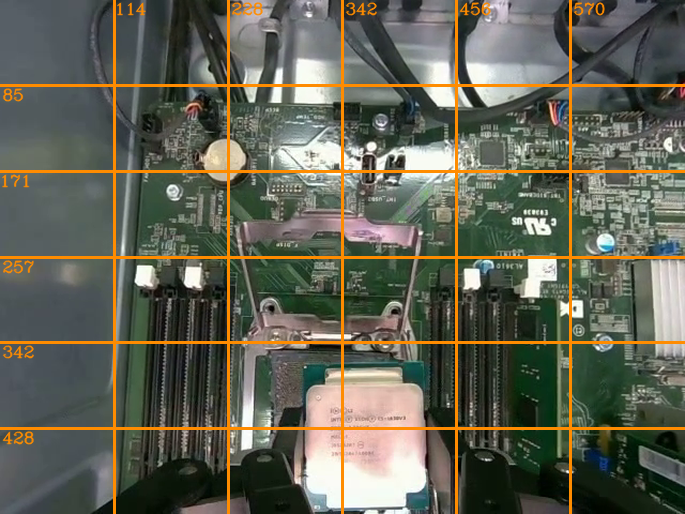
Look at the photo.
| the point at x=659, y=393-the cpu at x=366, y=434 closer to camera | The cpu at x=366, y=434 |
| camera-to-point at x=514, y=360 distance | 179 millimeters |
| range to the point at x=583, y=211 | 195 millimeters |
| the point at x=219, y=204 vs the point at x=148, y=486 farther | The point at x=219, y=204 |
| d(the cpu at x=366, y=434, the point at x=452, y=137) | 136 millimeters |
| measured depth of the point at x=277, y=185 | 197 millimeters |
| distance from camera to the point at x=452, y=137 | 199 millimeters |
